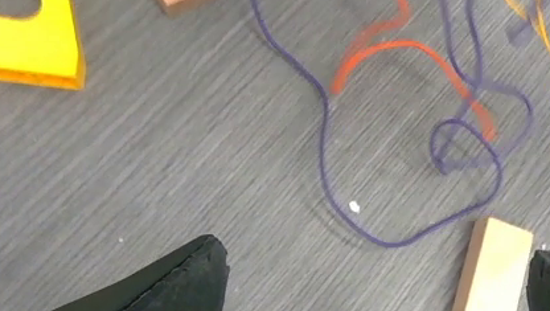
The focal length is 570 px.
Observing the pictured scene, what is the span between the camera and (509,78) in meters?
0.277

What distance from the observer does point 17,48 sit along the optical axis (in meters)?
0.236

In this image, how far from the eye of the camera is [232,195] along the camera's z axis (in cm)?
24.8

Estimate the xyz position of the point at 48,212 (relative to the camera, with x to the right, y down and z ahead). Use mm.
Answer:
(-85, 22, 239)

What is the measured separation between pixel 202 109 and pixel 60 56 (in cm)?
5.6

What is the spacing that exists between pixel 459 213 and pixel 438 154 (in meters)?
0.030

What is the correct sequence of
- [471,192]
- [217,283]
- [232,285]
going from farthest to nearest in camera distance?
[471,192], [232,285], [217,283]

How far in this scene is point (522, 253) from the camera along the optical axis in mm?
241

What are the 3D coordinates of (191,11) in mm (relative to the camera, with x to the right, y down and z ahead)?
(-35, -62, 265)

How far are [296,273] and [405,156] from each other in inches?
2.88

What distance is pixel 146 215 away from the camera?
0.243 meters

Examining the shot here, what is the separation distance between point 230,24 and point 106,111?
0.065 m

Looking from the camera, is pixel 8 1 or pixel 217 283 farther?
pixel 8 1

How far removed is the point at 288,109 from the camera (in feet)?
0.852

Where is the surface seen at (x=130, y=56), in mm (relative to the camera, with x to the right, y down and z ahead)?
(-58, -41, 257)

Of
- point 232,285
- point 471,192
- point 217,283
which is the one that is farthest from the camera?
point 471,192

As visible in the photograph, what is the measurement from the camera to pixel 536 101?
27.6cm

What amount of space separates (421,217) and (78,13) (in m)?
0.169

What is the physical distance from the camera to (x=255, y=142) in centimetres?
25.4

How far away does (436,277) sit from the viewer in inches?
9.82

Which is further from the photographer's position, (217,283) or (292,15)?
(292,15)

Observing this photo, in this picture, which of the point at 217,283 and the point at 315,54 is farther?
the point at 315,54

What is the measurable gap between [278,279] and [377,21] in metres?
0.130
